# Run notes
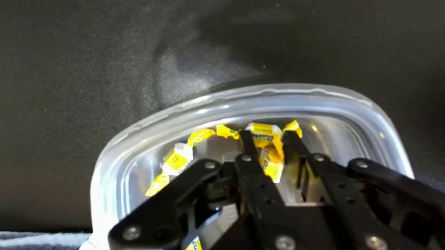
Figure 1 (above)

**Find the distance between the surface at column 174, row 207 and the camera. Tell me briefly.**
Around 9.2 centimeters.

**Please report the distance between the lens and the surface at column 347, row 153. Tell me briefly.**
Around 16.1 centimeters.

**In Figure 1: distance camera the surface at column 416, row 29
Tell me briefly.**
About 16.1 centimeters.

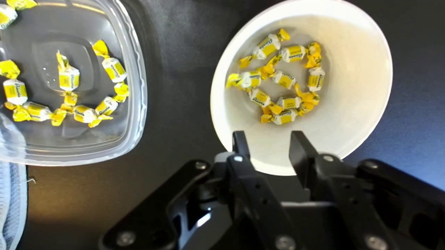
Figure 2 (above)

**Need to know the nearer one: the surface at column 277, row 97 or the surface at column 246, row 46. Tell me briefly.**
The nearer one is the surface at column 246, row 46.

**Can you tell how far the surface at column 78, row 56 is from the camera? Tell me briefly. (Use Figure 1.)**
I'd estimate 18.0 centimeters.

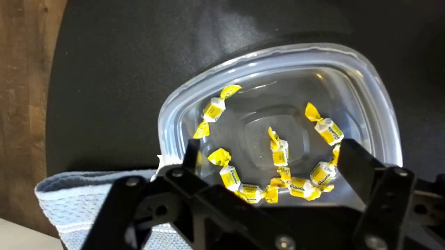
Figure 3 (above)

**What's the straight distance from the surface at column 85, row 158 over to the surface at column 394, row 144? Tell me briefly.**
They're about 31.2 centimeters apart.

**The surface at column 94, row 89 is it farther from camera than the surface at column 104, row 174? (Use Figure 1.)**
yep

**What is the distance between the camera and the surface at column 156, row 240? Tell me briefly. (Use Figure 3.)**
30.2 centimeters.

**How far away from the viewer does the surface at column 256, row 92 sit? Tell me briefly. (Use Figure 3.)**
Around 23.2 centimeters.

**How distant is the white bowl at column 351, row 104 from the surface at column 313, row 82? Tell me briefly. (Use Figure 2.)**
I'd say 4.4 centimeters.

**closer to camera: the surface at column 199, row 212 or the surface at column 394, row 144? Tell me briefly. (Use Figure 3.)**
The surface at column 199, row 212 is closer.

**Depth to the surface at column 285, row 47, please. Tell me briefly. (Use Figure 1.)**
16.8 centimeters, roughly.

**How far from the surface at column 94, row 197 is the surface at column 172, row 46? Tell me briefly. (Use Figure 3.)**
Roughly 18.6 centimeters.

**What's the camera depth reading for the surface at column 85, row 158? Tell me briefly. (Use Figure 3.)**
29.6 centimeters or so.

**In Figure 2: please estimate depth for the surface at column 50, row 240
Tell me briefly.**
37.1 centimeters, roughly.

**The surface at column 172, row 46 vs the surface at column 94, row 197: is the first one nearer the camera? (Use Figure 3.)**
yep

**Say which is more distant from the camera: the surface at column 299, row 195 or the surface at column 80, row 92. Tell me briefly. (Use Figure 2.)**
The surface at column 299, row 195 is further away.

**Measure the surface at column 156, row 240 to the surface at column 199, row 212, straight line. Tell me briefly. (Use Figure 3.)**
24.4 centimeters

